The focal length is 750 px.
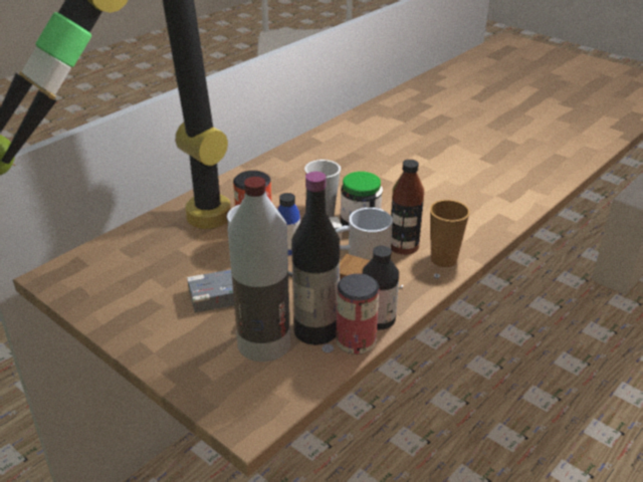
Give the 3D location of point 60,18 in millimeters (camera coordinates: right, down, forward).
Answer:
(-387, -331, 1120)

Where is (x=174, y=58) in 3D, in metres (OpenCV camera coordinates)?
(-0.260, -0.322, 1.333)

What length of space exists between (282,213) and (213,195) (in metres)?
0.180

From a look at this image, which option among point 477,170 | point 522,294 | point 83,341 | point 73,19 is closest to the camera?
point 73,19

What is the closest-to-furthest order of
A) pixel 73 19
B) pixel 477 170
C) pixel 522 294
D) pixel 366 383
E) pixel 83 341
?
pixel 73 19
pixel 83 341
pixel 477 170
pixel 366 383
pixel 522 294

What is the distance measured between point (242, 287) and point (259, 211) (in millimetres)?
131

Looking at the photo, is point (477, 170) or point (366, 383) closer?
point (477, 170)

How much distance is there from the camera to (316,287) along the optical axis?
1.178 meters

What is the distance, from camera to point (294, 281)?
1.195 metres

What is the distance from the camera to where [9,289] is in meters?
1.483

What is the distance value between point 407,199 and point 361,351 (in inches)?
12.44

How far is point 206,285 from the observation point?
1328 millimetres

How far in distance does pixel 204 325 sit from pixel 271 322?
0.552ft

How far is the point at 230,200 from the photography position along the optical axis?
1.614m

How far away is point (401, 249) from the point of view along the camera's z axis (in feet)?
4.755

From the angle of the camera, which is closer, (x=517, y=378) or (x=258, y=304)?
(x=258, y=304)

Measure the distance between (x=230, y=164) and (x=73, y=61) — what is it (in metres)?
0.697

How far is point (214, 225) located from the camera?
151.9 centimetres

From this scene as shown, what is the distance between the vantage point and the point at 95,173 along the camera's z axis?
1.531m

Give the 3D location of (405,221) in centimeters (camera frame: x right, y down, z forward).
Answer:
(15.7, -3.7, 141.1)

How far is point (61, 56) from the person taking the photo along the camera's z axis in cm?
113.0

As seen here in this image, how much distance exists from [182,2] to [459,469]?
1.402 meters

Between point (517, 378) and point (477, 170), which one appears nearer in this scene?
point (477, 170)
